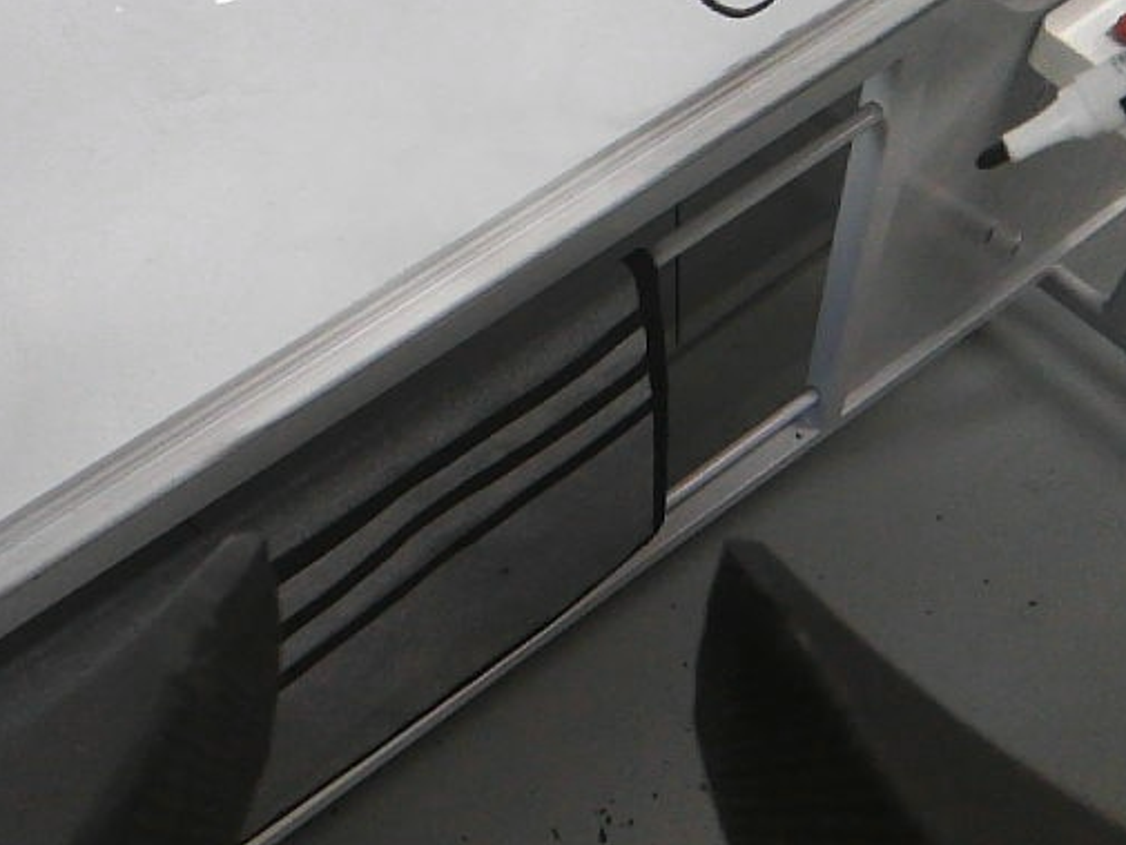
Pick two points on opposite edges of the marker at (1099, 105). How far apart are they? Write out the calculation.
True span ≈ 3.1 cm
Edges: (1082, 73), (1112, 130)
Span in the image = √((1112 - 1082)² + (130 - 73)²) = 64 px
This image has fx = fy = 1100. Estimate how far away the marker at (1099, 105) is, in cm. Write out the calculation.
Distance = focal length × true span / span in the image = 1100 × 3.1 / 64 = 53.3 cm
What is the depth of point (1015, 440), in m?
1.195
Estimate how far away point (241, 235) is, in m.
0.319
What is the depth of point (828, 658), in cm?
8.9
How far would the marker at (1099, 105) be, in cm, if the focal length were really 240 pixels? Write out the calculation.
Distance = focal length × true span / span in the image = 240 × 3.1 / 64 = 11.6 cm
